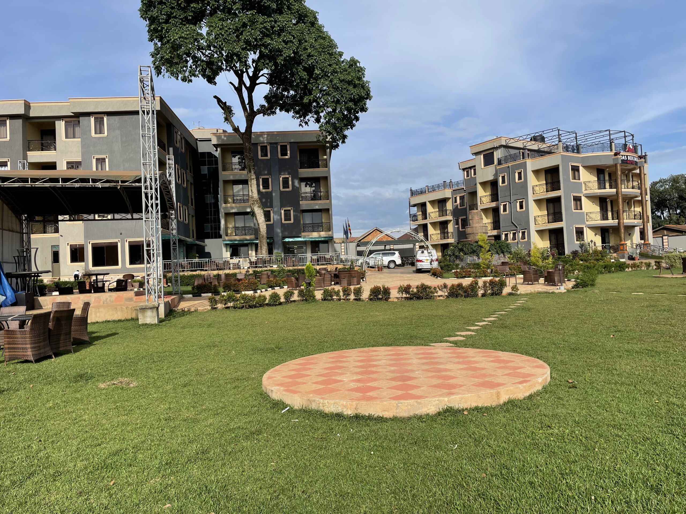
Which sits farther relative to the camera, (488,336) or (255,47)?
(255,47)

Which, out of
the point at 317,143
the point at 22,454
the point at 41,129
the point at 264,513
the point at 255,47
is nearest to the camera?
the point at 264,513

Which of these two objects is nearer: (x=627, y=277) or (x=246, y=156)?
(x=627, y=277)

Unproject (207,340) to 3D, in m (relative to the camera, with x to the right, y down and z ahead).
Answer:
(-2.67, 1.66, 9.42)

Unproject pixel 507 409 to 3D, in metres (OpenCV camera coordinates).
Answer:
(1.45, 1.34, 4.18)

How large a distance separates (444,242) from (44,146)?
3804 centimetres

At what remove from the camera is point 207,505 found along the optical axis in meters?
2.88

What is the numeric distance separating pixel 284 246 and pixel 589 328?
111 ft

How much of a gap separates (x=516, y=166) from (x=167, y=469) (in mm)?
42162

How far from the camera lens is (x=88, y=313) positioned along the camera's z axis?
13.3m

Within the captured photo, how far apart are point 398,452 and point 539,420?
130 centimetres

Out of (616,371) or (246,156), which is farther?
(246,156)

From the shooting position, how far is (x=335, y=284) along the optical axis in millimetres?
22828

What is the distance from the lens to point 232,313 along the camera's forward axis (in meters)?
14.8

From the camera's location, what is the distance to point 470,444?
3525 millimetres

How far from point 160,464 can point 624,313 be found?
1013 centimetres

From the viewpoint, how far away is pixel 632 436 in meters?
3.54

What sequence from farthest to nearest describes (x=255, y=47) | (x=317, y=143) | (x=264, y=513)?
1. (x=317, y=143)
2. (x=255, y=47)
3. (x=264, y=513)

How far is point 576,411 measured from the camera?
412cm

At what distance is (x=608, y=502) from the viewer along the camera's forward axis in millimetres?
2701

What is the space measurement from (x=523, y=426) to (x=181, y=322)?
1069 cm

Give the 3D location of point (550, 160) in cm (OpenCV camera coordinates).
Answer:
(1681, -779, 3853)

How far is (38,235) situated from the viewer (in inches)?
1224
